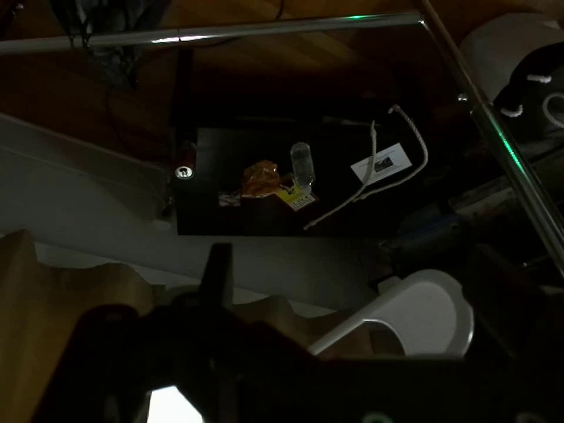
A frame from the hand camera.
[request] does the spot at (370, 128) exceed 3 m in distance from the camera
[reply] No
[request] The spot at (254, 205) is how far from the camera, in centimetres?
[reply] 156.3
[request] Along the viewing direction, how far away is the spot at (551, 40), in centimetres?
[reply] 134.3
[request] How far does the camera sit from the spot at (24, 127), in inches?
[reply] 67.2
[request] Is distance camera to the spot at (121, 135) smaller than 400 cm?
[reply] Yes
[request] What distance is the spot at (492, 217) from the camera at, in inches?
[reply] 71.8
